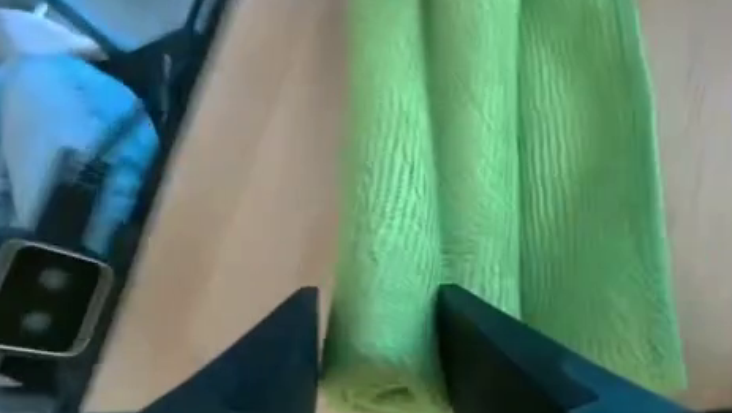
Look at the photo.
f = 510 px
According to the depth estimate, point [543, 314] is 115 mm from the camera.
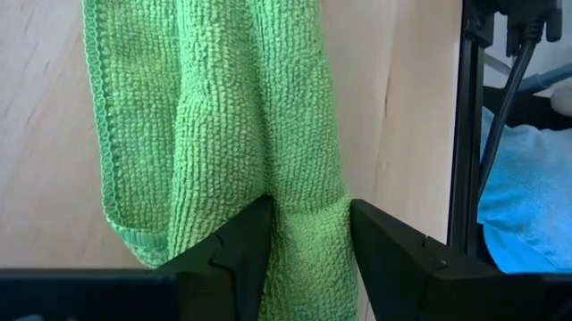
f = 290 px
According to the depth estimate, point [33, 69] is 96 mm from the camera.
